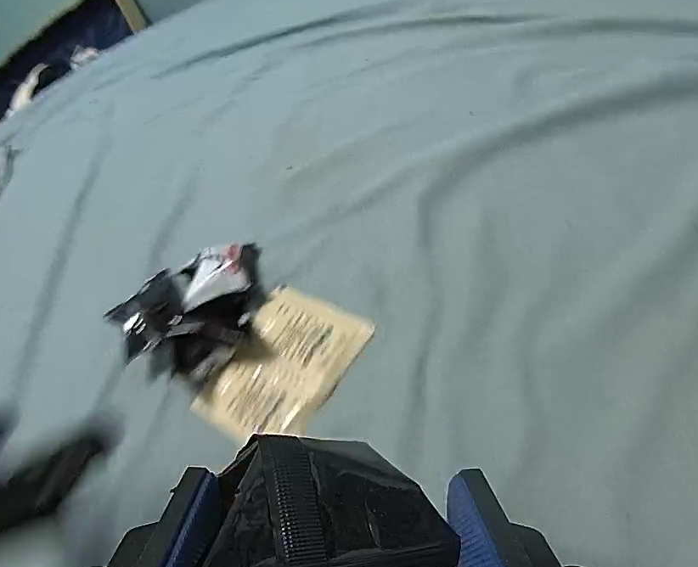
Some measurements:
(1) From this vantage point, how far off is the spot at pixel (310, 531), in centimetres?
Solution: about 9.2 centimetres
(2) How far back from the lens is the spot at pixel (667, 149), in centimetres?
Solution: about 28.7 centimetres
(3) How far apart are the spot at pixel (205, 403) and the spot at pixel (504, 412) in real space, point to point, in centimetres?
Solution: about 16.4 centimetres
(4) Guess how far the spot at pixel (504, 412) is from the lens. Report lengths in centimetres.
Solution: about 22.9 centimetres
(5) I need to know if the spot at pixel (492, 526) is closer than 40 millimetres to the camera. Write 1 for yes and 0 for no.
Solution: 0
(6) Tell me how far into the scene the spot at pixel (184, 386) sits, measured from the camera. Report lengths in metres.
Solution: about 0.296 metres
